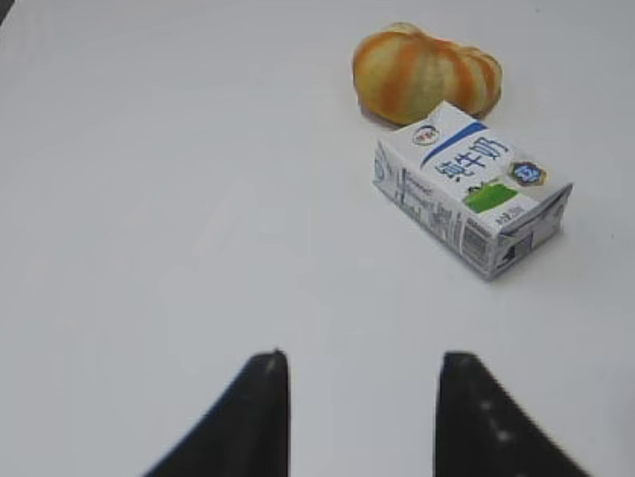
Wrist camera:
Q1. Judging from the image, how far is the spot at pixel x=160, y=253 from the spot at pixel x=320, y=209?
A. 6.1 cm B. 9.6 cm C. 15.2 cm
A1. B. 9.6 cm

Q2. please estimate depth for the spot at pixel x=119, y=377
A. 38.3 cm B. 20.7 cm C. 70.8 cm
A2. A. 38.3 cm

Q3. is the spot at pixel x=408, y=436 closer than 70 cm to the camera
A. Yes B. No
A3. A. Yes

